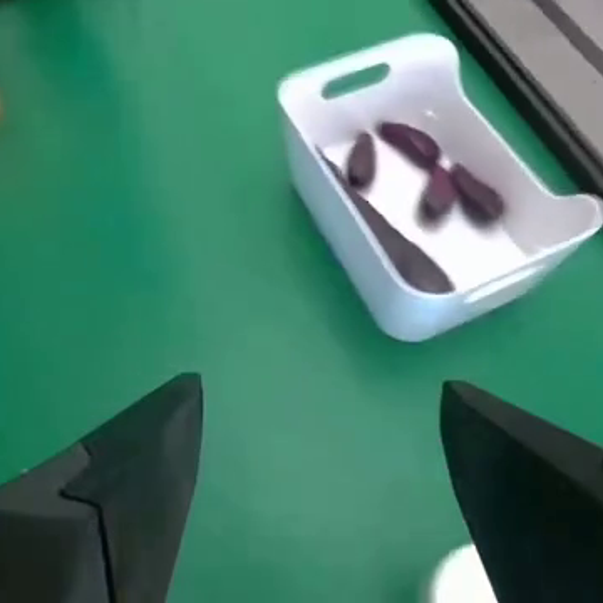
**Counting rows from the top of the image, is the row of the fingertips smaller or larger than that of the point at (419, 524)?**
smaller

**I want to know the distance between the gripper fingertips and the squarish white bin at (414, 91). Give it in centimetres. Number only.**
37.5

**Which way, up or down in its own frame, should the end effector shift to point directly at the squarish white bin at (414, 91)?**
up

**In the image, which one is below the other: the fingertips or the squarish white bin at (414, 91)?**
the fingertips

